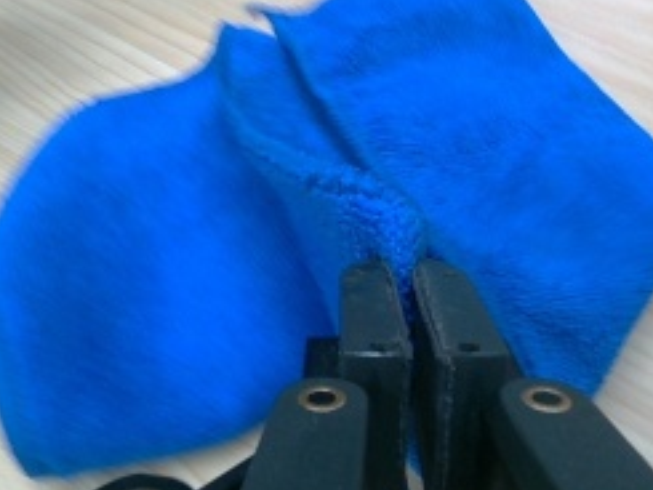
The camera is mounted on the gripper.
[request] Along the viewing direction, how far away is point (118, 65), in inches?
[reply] 10.6 inches
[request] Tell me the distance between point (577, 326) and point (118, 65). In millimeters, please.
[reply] 229 millimeters
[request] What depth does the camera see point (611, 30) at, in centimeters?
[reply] 23.9 centimeters
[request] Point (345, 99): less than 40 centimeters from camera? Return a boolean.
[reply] true
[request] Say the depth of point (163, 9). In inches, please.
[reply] 11.6 inches
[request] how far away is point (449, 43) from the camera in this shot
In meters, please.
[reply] 0.199 meters
